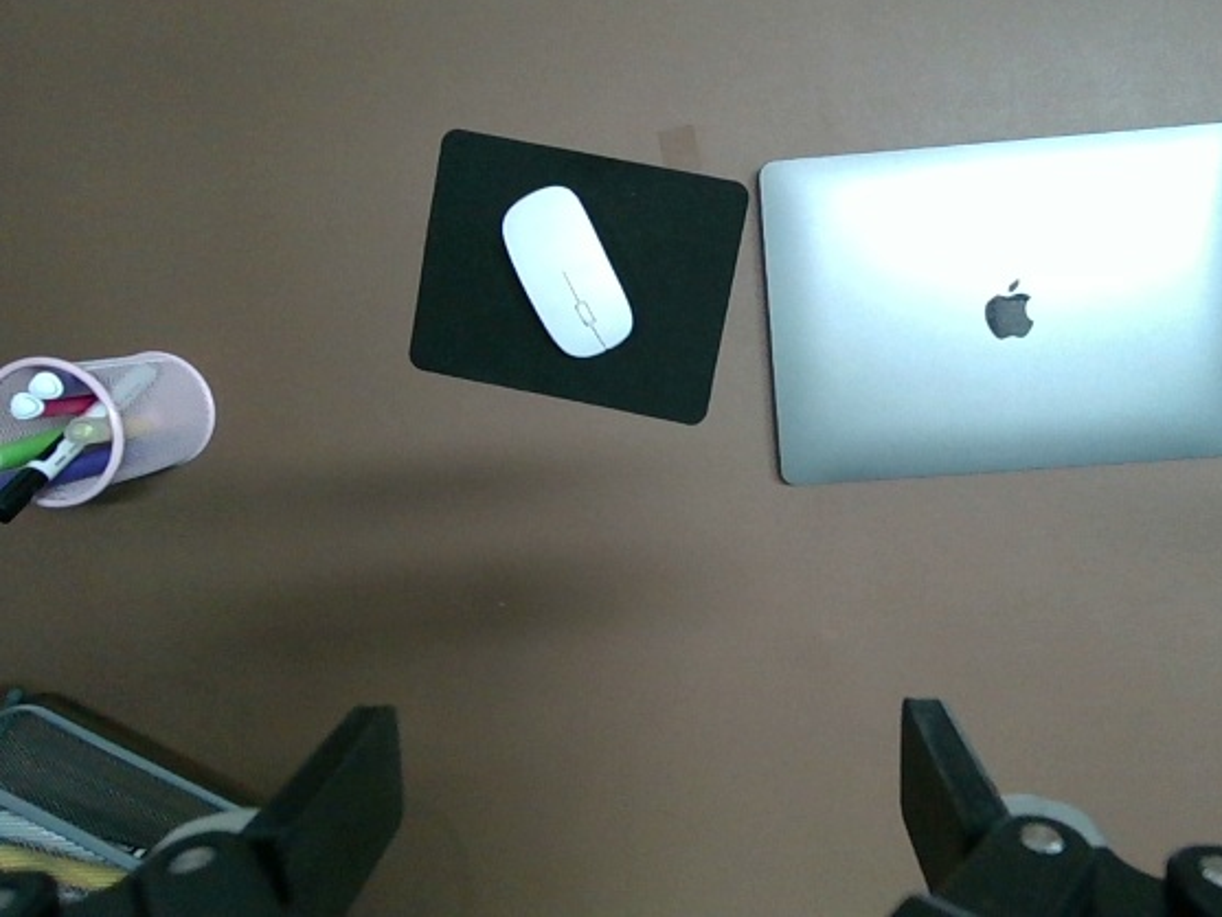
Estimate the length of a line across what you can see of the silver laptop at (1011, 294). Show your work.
Real span ≈ 20.8 cm
Opposite edges: (1000, 144), (1024, 468)
Apparent span = √((1024 - 1000)² + (468 - 144)²) = 325 px
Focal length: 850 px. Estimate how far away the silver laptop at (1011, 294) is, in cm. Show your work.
Depth = focal length × real span / apparent span = 850 × 20.8 / 325 = 54.4 cm
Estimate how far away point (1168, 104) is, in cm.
52.7
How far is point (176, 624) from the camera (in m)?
0.611
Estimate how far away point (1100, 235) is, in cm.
53.4
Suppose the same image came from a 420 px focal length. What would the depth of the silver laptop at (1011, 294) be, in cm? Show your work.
Depth = focal length × real span / apparent span = 420 × 20.8 / 325 = 26.9 cm
